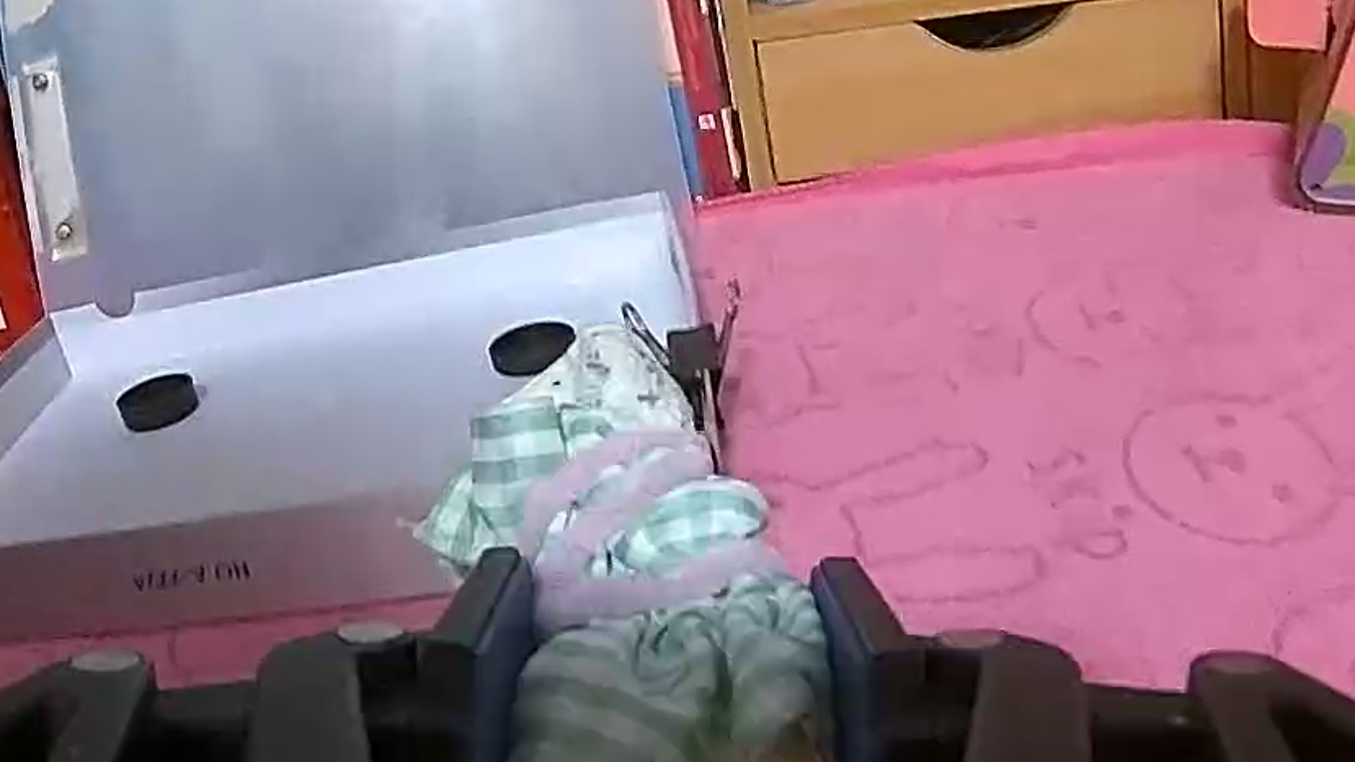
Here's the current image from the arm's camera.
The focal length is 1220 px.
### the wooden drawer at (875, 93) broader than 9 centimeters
no

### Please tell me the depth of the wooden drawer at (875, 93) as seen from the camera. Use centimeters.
56.4

